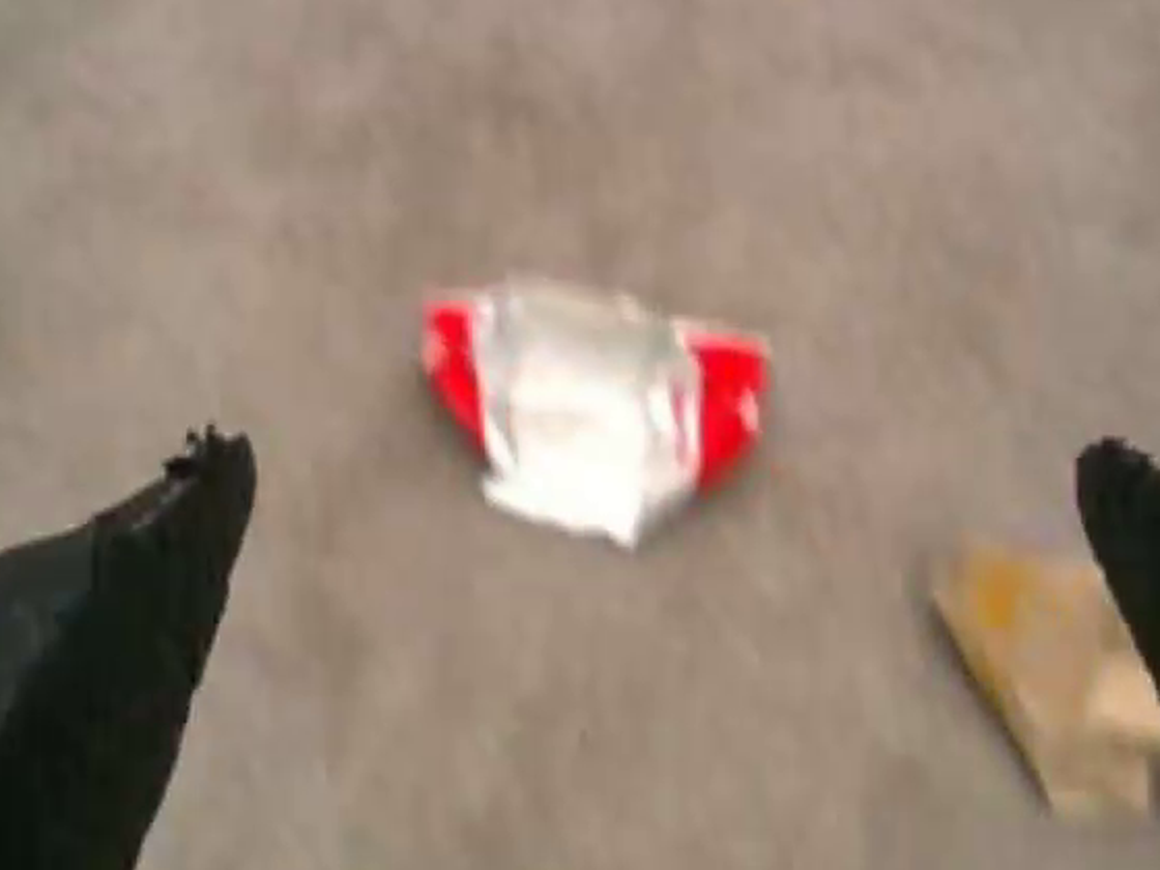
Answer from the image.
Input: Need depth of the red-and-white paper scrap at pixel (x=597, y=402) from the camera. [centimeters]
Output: 42.7 centimeters
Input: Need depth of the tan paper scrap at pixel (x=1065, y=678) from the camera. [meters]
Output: 0.375 meters
